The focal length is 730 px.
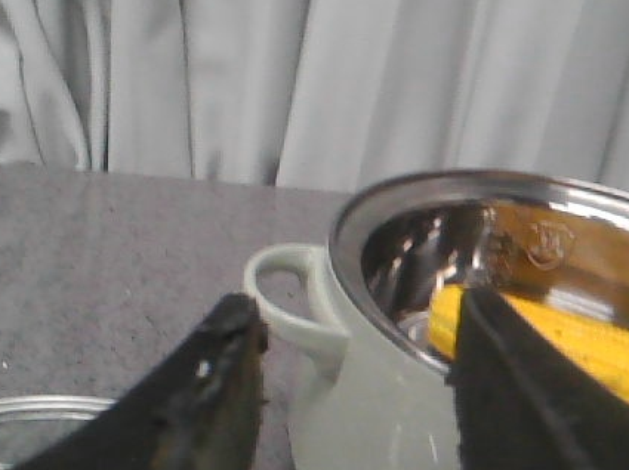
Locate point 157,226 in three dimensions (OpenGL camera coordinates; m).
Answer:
(-0.130, 0.007, -0.618)

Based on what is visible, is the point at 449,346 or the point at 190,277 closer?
the point at 449,346

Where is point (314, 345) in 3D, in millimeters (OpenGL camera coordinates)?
(0, -44, -297)

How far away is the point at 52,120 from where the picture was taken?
67.2 centimetres

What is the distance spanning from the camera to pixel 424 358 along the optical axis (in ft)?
0.868

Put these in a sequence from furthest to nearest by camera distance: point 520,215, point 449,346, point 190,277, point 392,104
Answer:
point 392,104 → point 190,277 → point 520,215 → point 449,346

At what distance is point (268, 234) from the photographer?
0.627 metres

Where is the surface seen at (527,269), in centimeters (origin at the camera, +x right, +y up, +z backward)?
(12.9, -2.1, -43.9)

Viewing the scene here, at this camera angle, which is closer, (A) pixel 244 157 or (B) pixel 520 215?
(B) pixel 520 215

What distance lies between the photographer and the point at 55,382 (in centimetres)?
44.2

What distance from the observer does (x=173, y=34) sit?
640mm

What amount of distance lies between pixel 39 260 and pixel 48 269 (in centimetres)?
1.6

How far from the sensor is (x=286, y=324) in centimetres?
29.8

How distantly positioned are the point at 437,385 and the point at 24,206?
1.523 ft

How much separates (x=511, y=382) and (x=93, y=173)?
0.652 m

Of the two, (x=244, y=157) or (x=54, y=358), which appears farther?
(x=244, y=157)

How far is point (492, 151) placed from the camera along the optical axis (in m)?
0.704

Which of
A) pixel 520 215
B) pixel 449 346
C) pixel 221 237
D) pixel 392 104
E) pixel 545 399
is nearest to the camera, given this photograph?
pixel 545 399

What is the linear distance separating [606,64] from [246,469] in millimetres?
648

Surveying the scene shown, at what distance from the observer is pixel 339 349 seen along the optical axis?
29.7 centimetres

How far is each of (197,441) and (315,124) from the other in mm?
620

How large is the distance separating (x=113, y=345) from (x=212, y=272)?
0.355 feet

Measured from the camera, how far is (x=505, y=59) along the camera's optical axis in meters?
0.659
